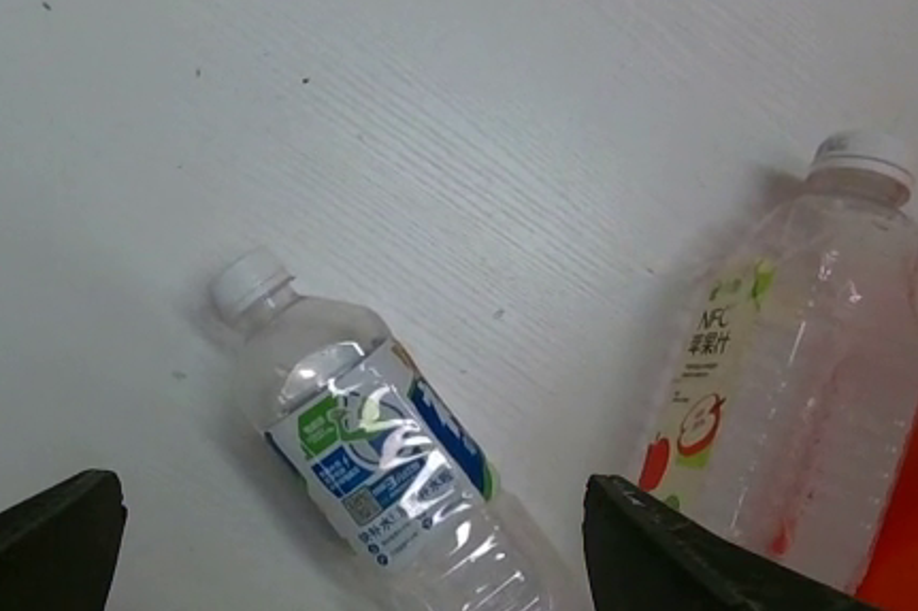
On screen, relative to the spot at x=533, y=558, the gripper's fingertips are higher.
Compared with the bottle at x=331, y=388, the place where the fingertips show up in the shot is lower.
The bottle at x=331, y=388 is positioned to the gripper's left.
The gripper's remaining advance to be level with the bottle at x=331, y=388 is 0.112 metres.
